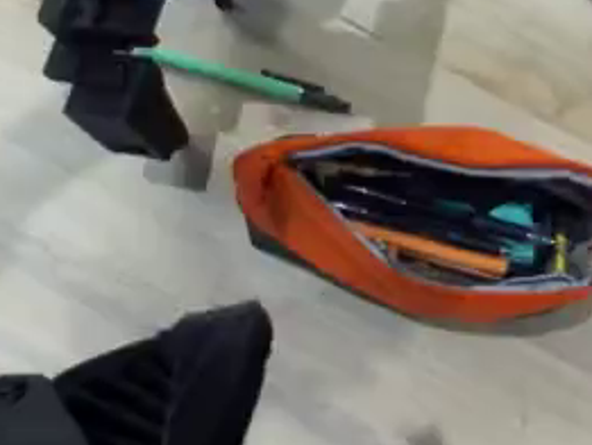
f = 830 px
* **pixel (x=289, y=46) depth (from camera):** 58.0 cm
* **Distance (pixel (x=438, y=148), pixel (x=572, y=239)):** 11.8 cm
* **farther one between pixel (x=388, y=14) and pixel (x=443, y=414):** Pixel (x=388, y=14)
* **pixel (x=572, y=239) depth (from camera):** 49.6 cm
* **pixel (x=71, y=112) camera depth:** 47.4 cm
